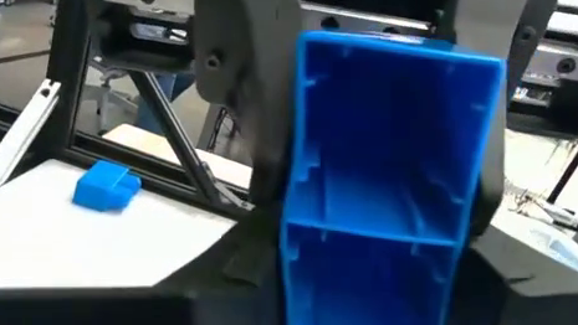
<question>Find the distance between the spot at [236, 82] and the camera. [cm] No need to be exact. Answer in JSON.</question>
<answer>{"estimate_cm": 13}</answer>
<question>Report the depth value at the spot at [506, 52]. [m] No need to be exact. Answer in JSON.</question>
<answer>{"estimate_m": 0.11}</answer>
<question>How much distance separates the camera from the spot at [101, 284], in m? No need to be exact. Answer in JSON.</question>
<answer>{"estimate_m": 0.41}</answer>
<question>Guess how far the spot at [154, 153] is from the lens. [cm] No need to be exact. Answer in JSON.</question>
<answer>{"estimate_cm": 66}</answer>
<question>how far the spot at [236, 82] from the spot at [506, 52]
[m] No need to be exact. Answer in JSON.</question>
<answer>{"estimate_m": 0.08}</answer>
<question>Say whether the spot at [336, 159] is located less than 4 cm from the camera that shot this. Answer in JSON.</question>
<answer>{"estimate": false}</answer>
